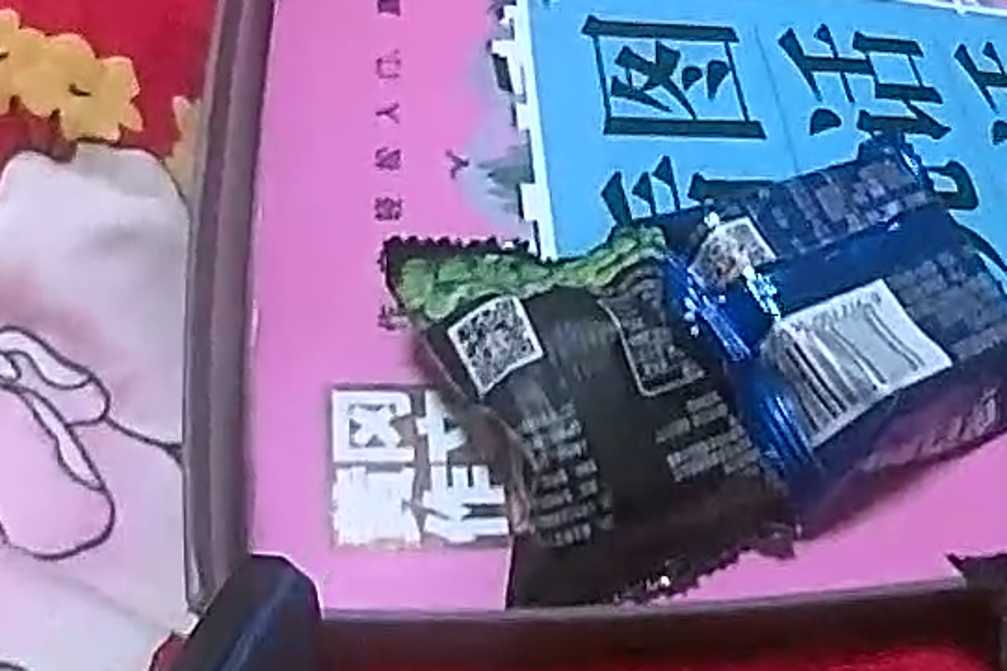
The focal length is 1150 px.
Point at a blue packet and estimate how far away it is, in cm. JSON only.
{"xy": [864, 337], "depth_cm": 20.2}
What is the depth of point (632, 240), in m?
0.209
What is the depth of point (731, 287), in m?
0.207
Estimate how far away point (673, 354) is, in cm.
18.4
